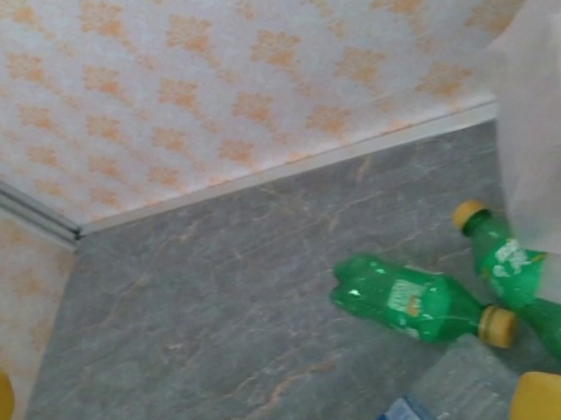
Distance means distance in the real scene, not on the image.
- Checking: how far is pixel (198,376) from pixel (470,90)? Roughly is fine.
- 0.45 m.
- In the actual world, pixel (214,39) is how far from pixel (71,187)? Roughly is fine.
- 0.43 m.
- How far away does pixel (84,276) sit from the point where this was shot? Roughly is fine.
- 0.81 m.
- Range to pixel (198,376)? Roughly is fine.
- 0.58 m.
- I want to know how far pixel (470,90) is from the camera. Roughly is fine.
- 0.56 m.
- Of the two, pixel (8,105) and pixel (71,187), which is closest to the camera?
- Pixel (8,105).
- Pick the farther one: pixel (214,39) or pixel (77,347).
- Pixel (77,347).
